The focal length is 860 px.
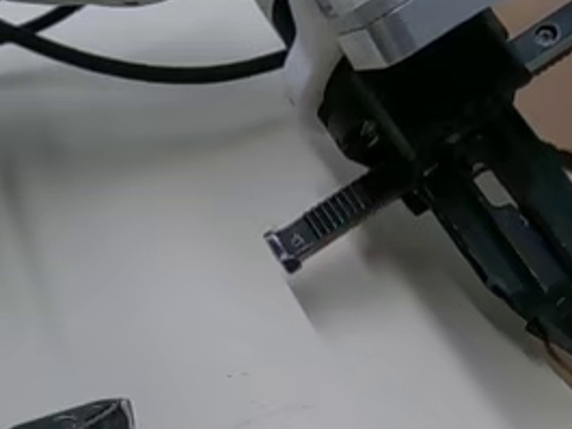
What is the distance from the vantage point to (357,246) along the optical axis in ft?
0.855

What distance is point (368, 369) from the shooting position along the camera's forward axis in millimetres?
228

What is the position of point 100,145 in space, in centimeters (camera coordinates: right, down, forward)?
(-6.4, -2.3, 31.0)

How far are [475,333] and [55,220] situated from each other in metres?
0.142

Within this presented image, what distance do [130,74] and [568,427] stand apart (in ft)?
0.646

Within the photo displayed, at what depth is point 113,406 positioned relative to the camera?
0.096m

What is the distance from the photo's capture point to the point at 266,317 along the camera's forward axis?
0.245m

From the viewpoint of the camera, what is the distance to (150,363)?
239 millimetres

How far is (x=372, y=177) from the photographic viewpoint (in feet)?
0.767

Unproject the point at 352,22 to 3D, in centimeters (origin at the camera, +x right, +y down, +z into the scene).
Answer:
(1.4, -3.9, 18.5)

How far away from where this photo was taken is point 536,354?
0.224m

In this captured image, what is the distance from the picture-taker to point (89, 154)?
1.009 feet

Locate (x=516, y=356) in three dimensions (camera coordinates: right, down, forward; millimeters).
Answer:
(63, 39, 225)

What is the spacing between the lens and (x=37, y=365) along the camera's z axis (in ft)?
0.800

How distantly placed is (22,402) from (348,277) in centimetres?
9.8

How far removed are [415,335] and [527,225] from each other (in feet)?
0.148

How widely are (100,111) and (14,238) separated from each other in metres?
0.064
